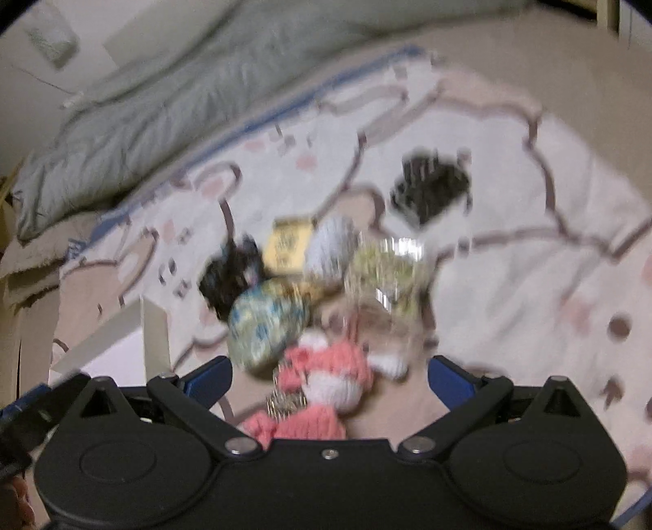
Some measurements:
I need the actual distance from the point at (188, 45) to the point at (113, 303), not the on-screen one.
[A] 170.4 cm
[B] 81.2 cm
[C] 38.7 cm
B
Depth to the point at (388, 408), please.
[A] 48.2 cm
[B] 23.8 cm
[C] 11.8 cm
B
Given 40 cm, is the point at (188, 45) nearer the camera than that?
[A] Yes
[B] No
B
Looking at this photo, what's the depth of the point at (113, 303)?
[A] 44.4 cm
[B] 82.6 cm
A
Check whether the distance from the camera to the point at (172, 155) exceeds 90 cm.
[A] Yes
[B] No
B
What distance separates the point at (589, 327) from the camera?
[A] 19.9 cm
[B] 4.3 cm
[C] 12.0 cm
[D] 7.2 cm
A
